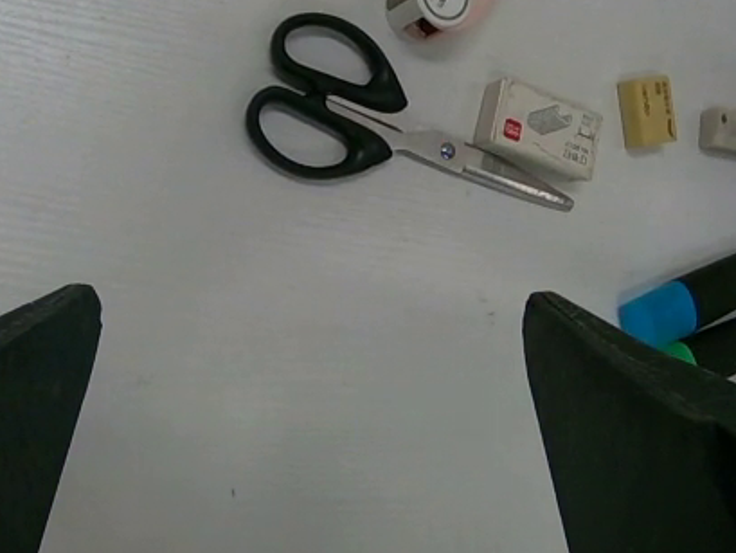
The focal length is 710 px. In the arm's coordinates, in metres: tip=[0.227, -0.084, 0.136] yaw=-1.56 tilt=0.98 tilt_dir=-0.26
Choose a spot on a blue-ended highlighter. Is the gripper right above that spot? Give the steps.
Blue-ended highlighter: at (686, 305)
Spot straight below the gripper: (193, 279)
Offset right in the picture ≈ 0.227 m
Offset up in the picture ≈ -0.013 m
Picture right, in the arm's axes = (cos(yaw), sin(yaw)) = (cos(-1.56), sin(-1.56)) = (0.011, -1.000)
Picture up, in the arm's axes = (-sin(yaw), cos(yaw)) = (1.000, 0.011)
Move = offset right * picture right + offset up * picture up = 0.227 * (0.011, -1.000) + (-0.013) * (1.000, 0.011) = (-0.011, -0.227) m
New position = tip + move = (0.227, -0.084) + (-0.011, -0.227) = (0.216, -0.311) m
Distance to move = sqrt((-0.011)^2 + (-0.227)^2) = 0.227 m
Lined up (within 0.02 m)? 0.227 >= 0.02, so no
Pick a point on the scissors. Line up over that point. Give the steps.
Scissors: at (353, 112)
Spot straight below the gripper: (193, 279)
Offset right in the picture ≈ 0.061 m
Offset up in the picture ≈ 0.066 m
Picture right, in the arm's axes = (cos(yaw), sin(yaw)) = (cos(-1.56), sin(-1.56)) = (0.011, -1.000)
Picture up, in the arm's axes = (-sin(yaw), cos(yaw)) = (1.000, 0.011)
Move = offset right * picture right + offset up * picture up = 0.061 * (0.011, -1.000) + 0.066 * (1.000, 0.011) = (0.067, -0.060) m
New position = tip + move = (0.227, -0.084) + (0.067, -0.060) = (0.294, -0.144) m
Distance to move = sqrt(0.067^2 + (-0.060)^2) = 0.090 m
Already lined up (within 0.02 m)? 0.090 >= 0.02, so no
